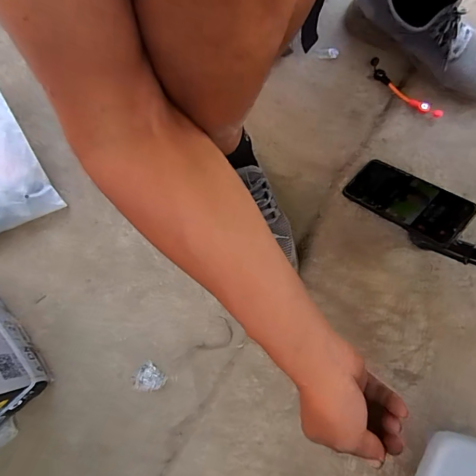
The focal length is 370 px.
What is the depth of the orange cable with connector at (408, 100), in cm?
58.6
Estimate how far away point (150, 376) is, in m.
0.49
